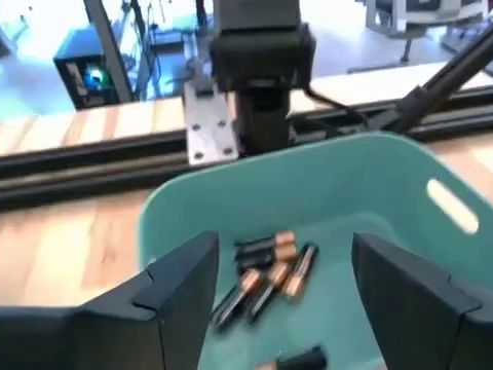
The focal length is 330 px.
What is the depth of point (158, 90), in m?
2.13
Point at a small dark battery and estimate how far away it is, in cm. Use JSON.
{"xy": [276, 276], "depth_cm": 24.3}
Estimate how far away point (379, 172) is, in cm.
27.0
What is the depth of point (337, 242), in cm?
27.7
